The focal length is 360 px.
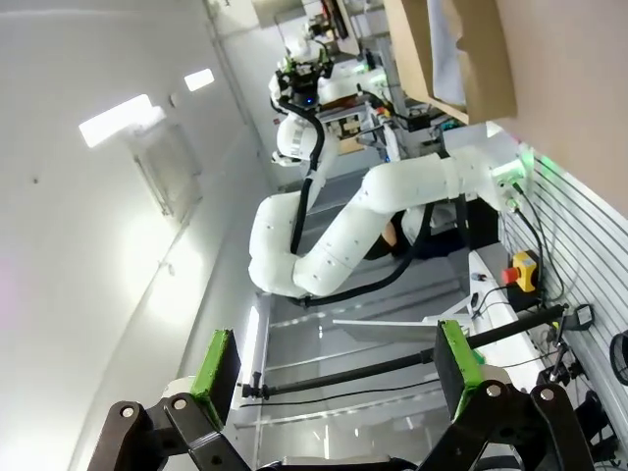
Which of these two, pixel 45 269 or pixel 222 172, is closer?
pixel 45 269

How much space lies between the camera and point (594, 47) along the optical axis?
0.751ft

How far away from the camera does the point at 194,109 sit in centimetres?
363.6

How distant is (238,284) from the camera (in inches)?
143.54

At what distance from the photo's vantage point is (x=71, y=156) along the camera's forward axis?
5.836 feet

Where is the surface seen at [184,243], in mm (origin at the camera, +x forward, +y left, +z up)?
(2855, 1125, -23)

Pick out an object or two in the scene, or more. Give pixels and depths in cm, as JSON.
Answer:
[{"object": "pale wall", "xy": [59, 295], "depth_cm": 150.0}, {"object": "light panel", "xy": [119, 120], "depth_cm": 231.3}]

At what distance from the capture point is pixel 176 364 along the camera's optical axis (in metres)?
2.295

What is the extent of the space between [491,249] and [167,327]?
2409 millimetres

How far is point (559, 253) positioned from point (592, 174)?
426mm

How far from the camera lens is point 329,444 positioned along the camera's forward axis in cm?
244.8

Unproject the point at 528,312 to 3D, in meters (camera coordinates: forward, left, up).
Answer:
(0.826, -0.558, -0.190)

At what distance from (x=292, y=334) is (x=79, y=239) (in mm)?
2416

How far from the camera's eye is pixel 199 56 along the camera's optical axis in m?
4.066

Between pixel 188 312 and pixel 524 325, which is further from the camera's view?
pixel 188 312

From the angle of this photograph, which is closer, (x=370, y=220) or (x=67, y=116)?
(x=370, y=220)

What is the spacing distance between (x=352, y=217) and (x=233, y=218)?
3.311m

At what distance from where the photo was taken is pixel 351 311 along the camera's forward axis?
3692 millimetres
